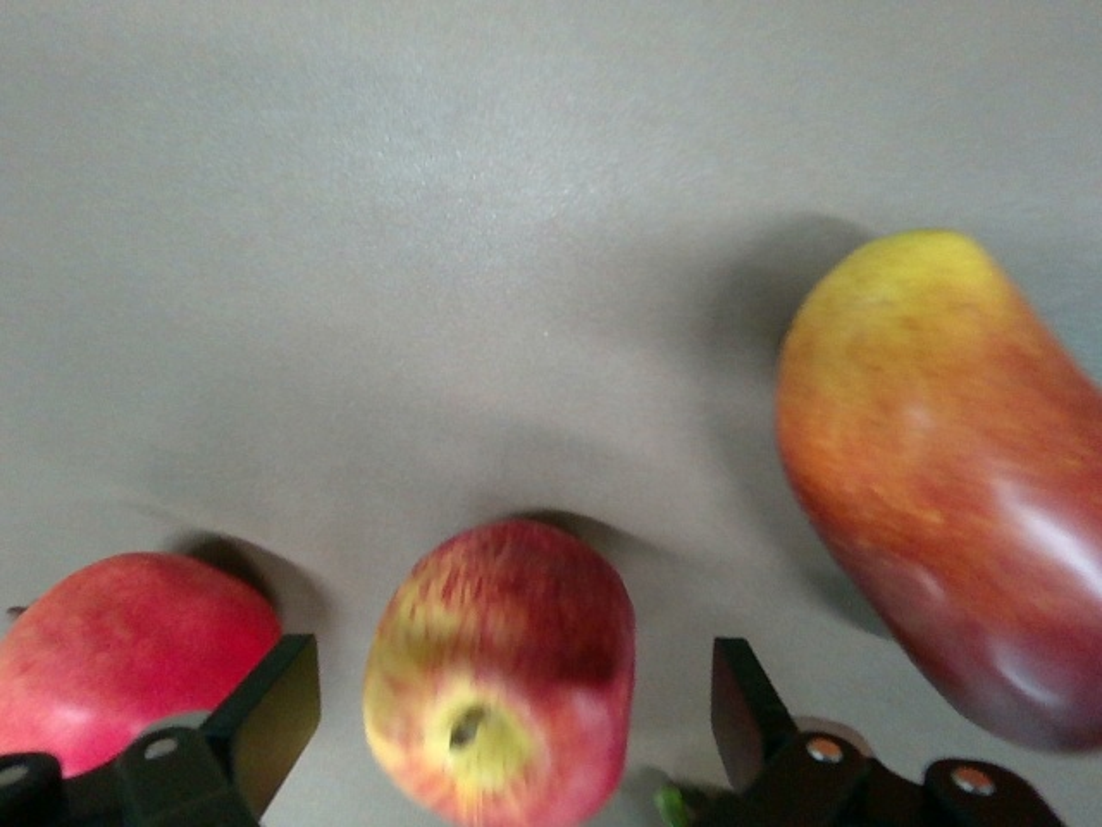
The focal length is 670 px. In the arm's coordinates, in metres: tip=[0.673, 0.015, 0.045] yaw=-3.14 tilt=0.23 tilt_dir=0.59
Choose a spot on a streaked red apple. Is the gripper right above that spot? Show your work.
Streaked red apple: pixel (143, 638)
Going straight down, the gripper lands at: (514, 673)
Error right in the image ≈ -0.105 m
Error up in the image ≈ 0.000 m
Image right, in the arm's axes = (cos(yaw), sin(yaw)) = (cos(-3.14), sin(-3.14)) = (-1.000, -0.002)
Image up, in the arm's axes = (-sin(yaw), cos(yaw)) = (0.002, -1.000)
Move = error right * image right + error up * image up = -0.105 * (-1.000, -0.002) + 0.000 * (0.002, -1.000) = (0.105, 0.000) m
Goal = tip + move = (0.673, 0.015) + (0.105, 0.000) = (0.778, 0.015) m
Length of the move = sqrt(0.105^2 + 0.000^2) = 0.105 m
Lined up (within 0.02 m)? 0.105 >= 0.02, so no
